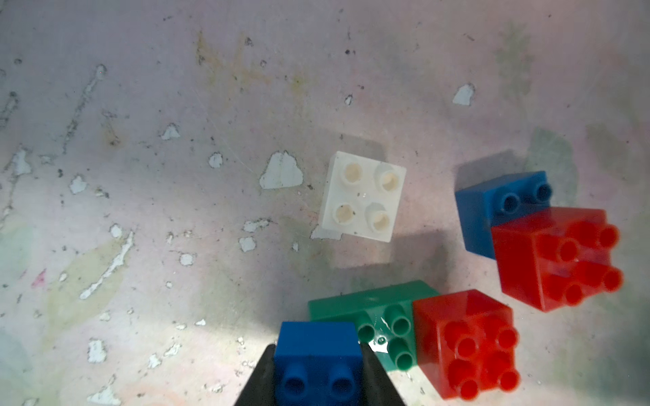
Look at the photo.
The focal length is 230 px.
Q1. Are you pointing at the long green brick at <377, 309> closely enough that the miss is under 4 centimetres?
A1. Yes

Q2. Side of the blue brick at <499, 200> with respect to the end effector: left or right?
A2. Right

Q3. Give me the side offset to the white square brick at <364, 183>, measured from the fingertips. Report lengths in centimetres. Roughly is fine. Spell it out.
A3. Two centimetres to the right

Q4. Vertical offset of the white square brick at <364, 183> w.r.t. gripper axis, gripper frame. Report lengths in centimetres. Roughly is fine. Spell it out.
A4. Six centimetres up

Q5. I need the approach-axis distance from the fingertips to the white square brick at <364, 183>. Report lengths in centimetres. Roughly is fine. Spell it out.
A5. Three centimetres

